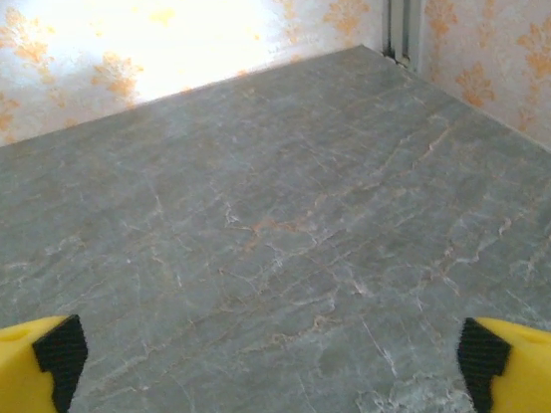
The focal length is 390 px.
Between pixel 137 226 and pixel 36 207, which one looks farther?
pixel 36 207

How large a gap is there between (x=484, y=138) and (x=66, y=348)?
0.305 meters

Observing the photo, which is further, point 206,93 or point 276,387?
point 206,93

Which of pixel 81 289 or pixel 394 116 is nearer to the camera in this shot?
pixel 81 289

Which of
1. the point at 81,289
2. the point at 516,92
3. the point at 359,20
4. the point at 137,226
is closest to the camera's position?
the point at 81,289

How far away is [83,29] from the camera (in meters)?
0.403

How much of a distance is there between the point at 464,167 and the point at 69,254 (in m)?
0.285

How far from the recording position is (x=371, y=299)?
206mm

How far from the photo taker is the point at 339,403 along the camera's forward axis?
0.170 meters

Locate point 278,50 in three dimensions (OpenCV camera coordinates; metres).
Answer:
(0.004, -0.195, 0.476)

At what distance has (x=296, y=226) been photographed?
0.256 metres

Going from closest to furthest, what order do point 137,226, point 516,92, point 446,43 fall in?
1. point 137,226
2. point 516,92
3. point 446,43

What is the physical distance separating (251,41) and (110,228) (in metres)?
0.293

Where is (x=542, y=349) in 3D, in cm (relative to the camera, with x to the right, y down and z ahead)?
(5.1, 2.7, 7.5)

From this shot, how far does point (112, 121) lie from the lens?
43.0 cm

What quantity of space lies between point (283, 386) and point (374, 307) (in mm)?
60

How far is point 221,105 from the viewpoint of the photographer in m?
0.416

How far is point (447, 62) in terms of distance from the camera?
438mm

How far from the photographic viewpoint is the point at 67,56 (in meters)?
0.413

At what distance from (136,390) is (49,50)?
0.378m

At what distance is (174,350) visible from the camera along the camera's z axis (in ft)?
0.660

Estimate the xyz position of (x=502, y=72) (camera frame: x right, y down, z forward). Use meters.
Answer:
(0.219, -0.130, 0.370)

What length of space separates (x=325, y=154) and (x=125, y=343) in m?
0.196
